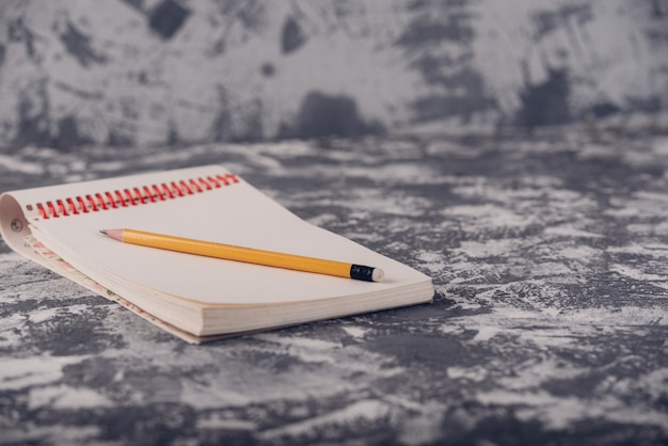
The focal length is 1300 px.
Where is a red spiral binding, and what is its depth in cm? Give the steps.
Location: (132, 195)
Endpoints: (38, 210), (237, 178)
Size in the image = sqrt((237 - 38)^2 + (210 - 178)^2) = 202 px
Real size: about 12.5 cm
Depth = focal length * real size / size in the image = 1300 * 12.5 / 202 = 80.4 cm
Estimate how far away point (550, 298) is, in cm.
71.3
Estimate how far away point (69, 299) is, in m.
0.711
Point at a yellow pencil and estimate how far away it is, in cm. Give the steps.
Location: (245, 255)
Endpoints: (100, 232), (382, 276)
Size in the image = sqrt((382 - 100)^2 + (276 - 232)^2) = 285 px
Real size: about 15.7 cm
Depth = focal length * real size / size in the image = 1300 * 15.7 / 285 = 71.6 cm
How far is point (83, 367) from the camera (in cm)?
62.5
